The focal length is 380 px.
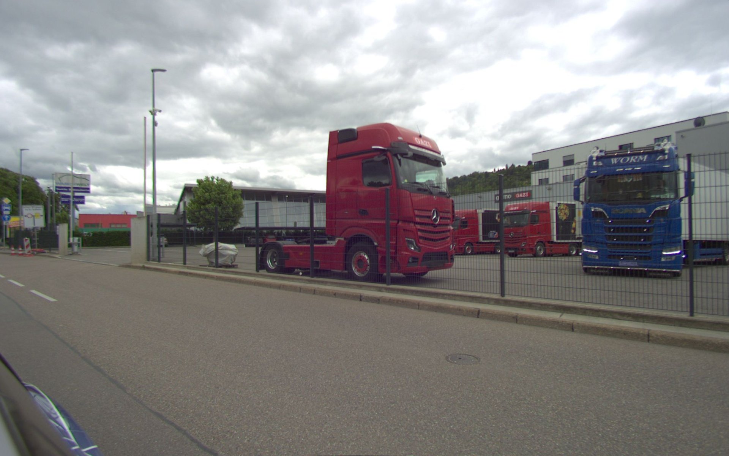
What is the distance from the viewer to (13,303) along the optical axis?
8531mm

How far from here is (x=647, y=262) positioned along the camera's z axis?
10.5 meters

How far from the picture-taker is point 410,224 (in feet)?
28.0

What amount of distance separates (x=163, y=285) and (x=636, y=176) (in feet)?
45.6

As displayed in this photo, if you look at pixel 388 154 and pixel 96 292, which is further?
pixel 96 292

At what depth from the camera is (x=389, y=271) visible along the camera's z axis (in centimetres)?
822

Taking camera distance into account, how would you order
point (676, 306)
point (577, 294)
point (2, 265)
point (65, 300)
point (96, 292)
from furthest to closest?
point (2, 265) → point (96, 292) → point (65, 300) → point (577, 294) → point (676, 306)

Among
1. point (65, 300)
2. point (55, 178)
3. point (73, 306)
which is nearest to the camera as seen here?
point (73, 306)

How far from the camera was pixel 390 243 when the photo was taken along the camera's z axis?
28.3 ft

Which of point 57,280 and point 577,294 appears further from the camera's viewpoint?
point 57,280

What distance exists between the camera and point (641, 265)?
1068 centimetres

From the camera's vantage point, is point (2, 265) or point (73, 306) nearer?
point (73, 306)

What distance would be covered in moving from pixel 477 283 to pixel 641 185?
7.58 metres

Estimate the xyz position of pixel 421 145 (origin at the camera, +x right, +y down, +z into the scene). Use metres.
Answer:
(1.54, -1.94, 9.37)

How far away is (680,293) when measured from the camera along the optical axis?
7272 millimetres

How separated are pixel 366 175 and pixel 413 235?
76.1 inches

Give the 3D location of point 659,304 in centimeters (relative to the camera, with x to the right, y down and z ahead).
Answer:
(493, 123, 621)

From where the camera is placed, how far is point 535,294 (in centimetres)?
730

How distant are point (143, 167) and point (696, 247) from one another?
20.4 m

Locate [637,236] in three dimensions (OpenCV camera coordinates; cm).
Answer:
(798, 27, 1086)

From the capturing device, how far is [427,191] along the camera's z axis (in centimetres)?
765

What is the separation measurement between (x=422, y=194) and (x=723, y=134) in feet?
113

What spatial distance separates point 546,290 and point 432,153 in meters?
4.09
